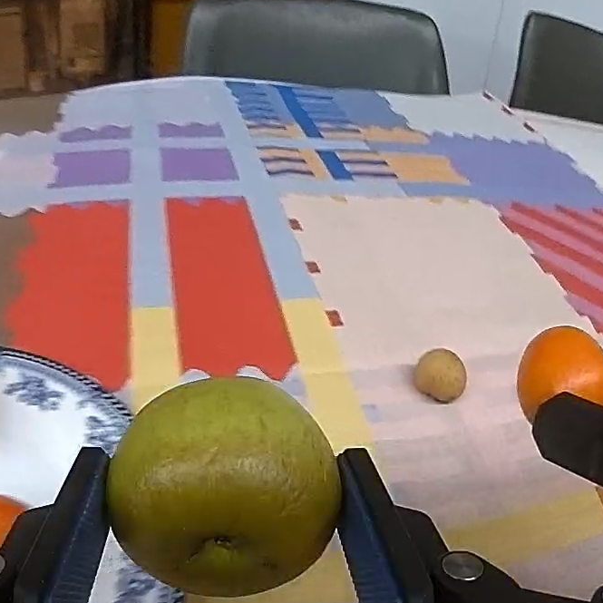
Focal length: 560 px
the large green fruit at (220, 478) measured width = 2 in
